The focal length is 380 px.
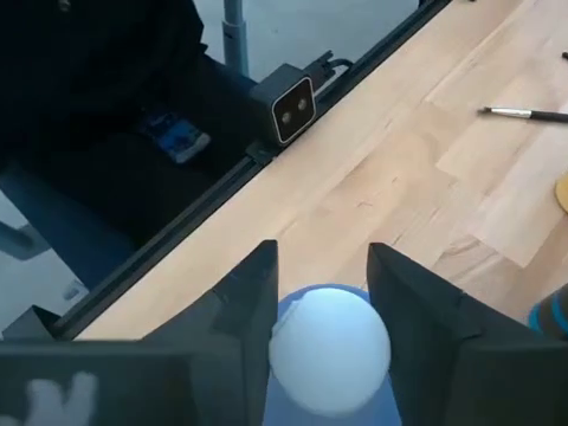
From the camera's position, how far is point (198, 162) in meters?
0.60

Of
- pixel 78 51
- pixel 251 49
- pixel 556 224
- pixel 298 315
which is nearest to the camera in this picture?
pixel 298 315

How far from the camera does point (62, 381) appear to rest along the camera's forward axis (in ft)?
0.12

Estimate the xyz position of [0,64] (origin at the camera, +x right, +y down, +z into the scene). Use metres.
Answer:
(-0.348, -0.182, 0.478)

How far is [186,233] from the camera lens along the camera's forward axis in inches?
11.46

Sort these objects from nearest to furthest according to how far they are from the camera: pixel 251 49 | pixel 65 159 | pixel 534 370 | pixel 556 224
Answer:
pixel 534 370 < pixel 556 224 < pixel 65 159 < pixel 251 49

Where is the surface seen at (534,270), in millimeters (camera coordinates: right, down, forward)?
(163, 37, 243)

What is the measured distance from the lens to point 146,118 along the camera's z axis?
65.1cm

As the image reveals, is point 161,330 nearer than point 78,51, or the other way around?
point 161,330

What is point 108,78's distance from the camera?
1.861 feet

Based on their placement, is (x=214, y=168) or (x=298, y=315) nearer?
(x=298, y=315)

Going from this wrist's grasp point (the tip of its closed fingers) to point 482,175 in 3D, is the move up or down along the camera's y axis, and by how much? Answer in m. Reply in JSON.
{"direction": "up", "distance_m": 0.047}

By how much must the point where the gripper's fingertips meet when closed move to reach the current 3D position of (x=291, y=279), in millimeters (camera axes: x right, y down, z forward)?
(-8, 27, 154)

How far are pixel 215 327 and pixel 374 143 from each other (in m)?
0.27

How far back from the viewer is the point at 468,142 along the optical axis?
299mm

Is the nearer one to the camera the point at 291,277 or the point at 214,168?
the point at 291,277

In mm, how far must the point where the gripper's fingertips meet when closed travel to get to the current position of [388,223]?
177

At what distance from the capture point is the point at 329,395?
7.6cm

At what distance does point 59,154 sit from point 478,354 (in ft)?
2.34

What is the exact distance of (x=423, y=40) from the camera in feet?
1.20

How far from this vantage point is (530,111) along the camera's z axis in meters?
0.30

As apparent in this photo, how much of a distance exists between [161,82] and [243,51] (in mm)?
265

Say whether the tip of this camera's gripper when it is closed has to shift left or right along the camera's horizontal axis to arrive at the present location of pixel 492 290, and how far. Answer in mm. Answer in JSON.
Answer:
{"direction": "right", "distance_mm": 120}

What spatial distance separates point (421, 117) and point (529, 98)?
0.09 meters

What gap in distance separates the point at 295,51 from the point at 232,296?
1.65 meters

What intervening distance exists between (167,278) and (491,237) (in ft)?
0.75

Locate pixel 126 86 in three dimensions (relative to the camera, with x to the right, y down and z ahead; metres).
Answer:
(-0.240, -0.192, 0.589)
